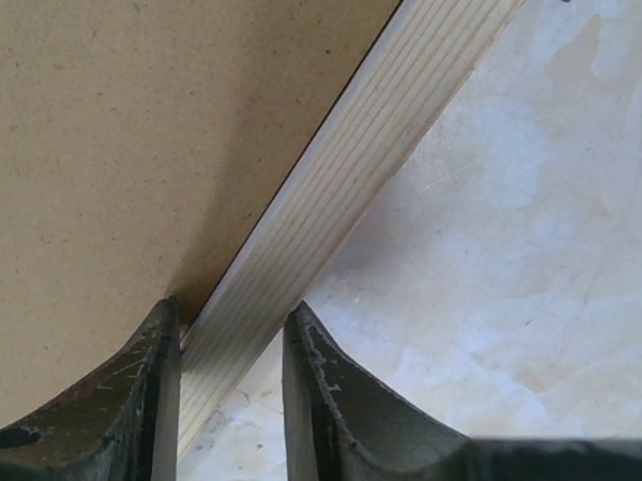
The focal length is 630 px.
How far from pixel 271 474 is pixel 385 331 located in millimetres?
62

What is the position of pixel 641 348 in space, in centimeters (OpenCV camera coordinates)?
(7.8, 2.6, 16.4)

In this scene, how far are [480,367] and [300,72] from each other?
0.090 meters

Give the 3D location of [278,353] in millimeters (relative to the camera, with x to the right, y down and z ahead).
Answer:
(-12, 29, 167)

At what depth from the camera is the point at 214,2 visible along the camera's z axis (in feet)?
0.394

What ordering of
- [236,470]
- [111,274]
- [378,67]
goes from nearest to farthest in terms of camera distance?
[378,67] < [111,274] < [236,470]

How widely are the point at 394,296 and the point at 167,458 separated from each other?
73 mm

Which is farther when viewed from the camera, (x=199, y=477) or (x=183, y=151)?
(x=199, y=477)

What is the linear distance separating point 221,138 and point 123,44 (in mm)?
28

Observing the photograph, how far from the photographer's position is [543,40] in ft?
0.418

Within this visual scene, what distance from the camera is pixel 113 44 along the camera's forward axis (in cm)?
12.3

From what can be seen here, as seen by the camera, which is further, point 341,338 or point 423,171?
point 341,338

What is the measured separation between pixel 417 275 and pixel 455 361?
2.8cm

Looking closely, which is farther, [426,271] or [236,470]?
[236,470]

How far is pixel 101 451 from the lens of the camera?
0.064 metres

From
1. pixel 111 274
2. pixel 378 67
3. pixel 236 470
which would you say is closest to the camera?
pixel 378 67

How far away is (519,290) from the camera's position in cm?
15.6

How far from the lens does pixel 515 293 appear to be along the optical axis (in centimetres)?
15.6

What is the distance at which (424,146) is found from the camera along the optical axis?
139 millimetres

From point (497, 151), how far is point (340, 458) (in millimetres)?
89

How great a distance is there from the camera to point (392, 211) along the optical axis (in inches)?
5.76

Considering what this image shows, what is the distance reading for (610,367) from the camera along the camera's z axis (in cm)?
16.7

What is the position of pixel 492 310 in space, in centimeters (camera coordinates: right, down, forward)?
(4.1, 1.7, 15.9)
